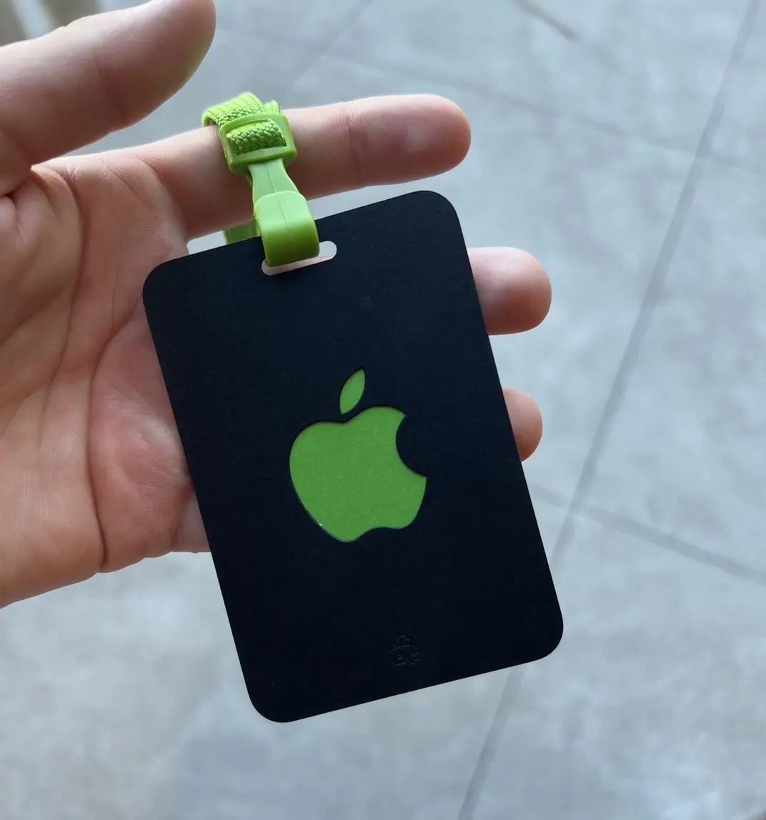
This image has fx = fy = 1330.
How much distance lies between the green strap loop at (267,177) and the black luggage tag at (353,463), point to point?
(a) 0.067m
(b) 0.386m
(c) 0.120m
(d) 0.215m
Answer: a
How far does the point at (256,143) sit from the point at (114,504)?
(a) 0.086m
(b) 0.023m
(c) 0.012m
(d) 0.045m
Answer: a
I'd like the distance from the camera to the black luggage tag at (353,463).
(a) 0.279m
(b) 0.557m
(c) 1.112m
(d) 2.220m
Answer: a
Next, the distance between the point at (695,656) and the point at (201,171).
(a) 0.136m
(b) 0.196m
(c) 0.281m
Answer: b
